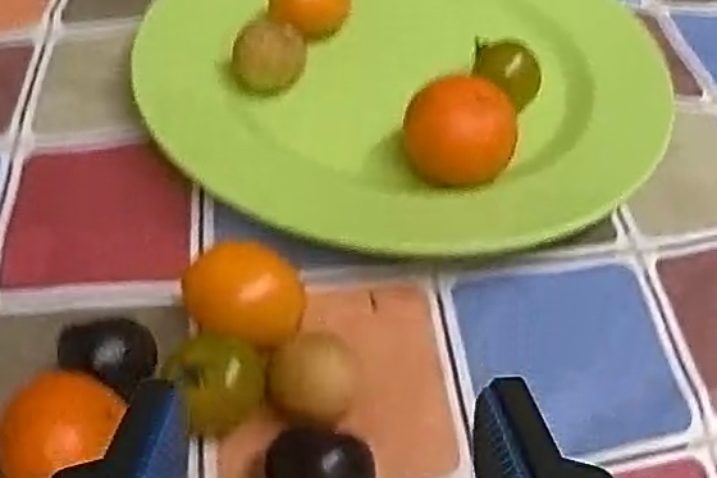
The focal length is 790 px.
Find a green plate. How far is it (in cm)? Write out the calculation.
Location: (315, 160)
Edge pixels: (135, 37), (668, 137)
Apparent size = √((668 − 135)² + (137 − 37)²) = 542 px
Actual size ≈ 21.6 cm
Distance = focal length × actual size / apparent size = 790 × 21.6 / 542 = 31.5 cm
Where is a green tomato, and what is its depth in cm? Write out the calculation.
Location: (215, 374)
Edge pixels: (197, 336), (240, 422)
Apparent size = √((240 − 197)² + (422 − 336)²) = 96 px
Actual size ≈ 2.6 cm
Distance = focal length × actual size / apparent size = 790 × 2.6 / 96 = 21.4 cm
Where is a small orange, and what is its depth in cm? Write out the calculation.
Location: (457, 119)
Edge pixels: (402, 130), (517, 130)
Apparent size = 517 − 402 = 115 px
Actual size ≈ 3.9 cm
Distance = focal length × actual size / apparent size = 790 × 3.9 / 115 = 26.8 cm
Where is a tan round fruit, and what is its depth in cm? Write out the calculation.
Location: (315, 374)
Edge pixels: (268, 378), (359, 378)
Apparent size = 359 − 268 = 91 px
Actual size ≈ 2.5 cm
Distance = focal length × actual size / apparent size = 790 × 2.5 / 91 = 21.7 cm
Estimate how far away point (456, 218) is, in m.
0.254
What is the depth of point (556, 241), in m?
0.271
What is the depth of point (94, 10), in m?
0.365
